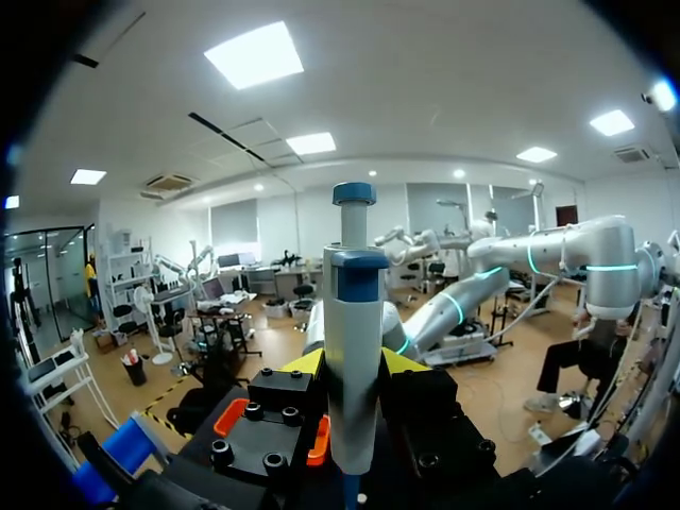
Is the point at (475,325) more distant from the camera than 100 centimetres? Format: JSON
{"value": true}

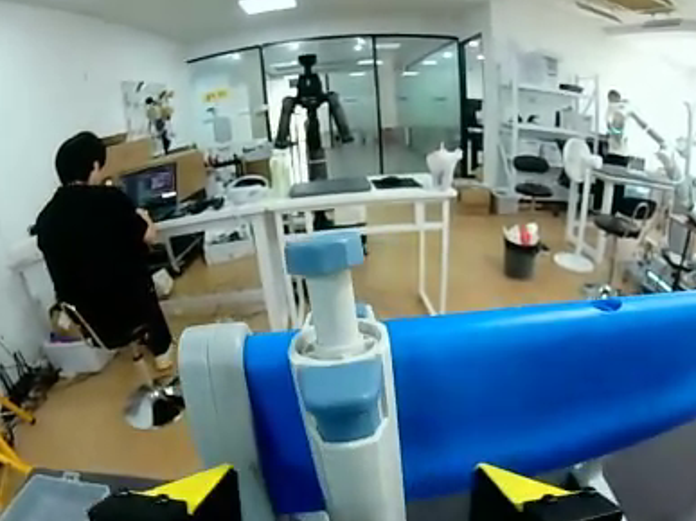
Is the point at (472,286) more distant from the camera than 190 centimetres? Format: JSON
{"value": true}

